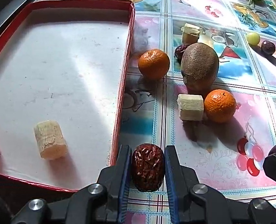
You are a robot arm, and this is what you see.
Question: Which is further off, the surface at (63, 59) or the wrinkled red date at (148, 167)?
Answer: The surface at (63, 59)

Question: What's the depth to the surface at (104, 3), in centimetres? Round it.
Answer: 29 centimetres

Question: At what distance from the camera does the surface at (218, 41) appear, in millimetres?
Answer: 284 millimetres

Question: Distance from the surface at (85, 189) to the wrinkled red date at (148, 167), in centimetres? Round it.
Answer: 4 centimetres

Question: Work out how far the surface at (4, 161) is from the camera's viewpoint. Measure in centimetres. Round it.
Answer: 17 centimetres

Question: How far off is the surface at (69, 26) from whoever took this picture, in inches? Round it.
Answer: 11 inches

